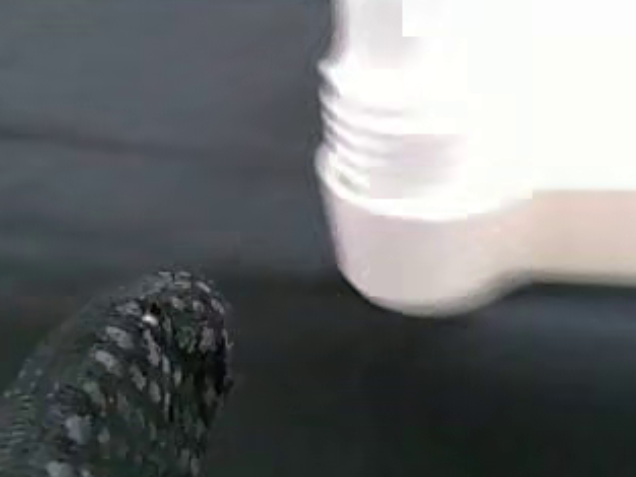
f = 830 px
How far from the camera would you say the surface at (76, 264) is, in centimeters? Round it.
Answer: The depth is 26 cm.
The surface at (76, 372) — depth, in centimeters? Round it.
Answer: Close to 7 cm.
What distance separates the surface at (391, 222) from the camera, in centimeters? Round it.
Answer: It's 21 cm away.
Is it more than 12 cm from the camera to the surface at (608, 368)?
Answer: Yes.
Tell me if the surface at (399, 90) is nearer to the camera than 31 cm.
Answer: Yes.
